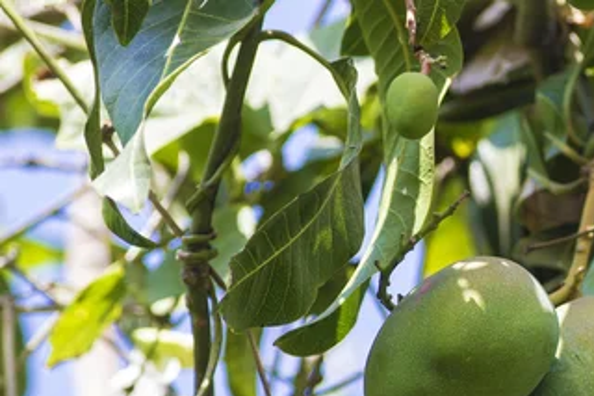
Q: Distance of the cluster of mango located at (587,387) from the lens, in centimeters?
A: 93.7
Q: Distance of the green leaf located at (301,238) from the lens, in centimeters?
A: 95.9
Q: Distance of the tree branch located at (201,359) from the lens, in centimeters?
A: 101.0
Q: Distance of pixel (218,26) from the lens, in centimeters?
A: 98.5
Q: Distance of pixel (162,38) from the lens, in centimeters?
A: 98.7
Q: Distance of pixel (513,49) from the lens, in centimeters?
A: 126.8
